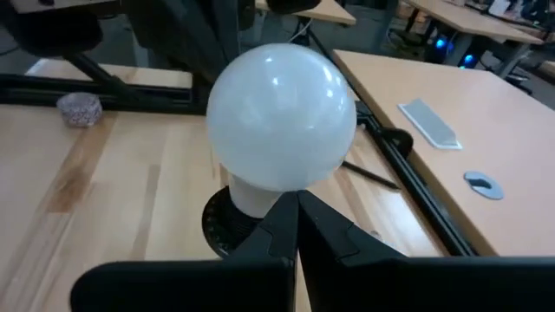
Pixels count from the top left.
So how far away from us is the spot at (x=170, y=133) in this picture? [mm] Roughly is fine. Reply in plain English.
It's 498mm away.

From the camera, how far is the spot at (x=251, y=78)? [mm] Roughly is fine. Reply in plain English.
The spot at (x=251, y=78) sits about 102mm away.

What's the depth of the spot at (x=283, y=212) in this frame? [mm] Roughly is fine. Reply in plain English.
Its depth is about 83mm.

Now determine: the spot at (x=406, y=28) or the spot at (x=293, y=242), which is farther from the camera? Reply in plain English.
The spot at (x=406, y=28) is further.

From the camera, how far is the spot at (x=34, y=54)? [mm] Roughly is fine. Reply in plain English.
It's about 152mm away.

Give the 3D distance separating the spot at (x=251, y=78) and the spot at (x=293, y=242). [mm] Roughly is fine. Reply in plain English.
I get 61mm.

